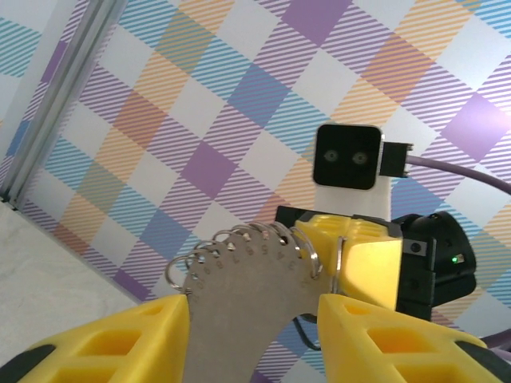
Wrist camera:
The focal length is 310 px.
Estimate how far from the lens the numbered metal plate at (x=251, y=287) is. Tell me briefly. -> About 14.0 cm from the camera.
Is the arm lined up on the numbered metal plate at (x=251, y=287), give or take 4 cm? -> Yes.
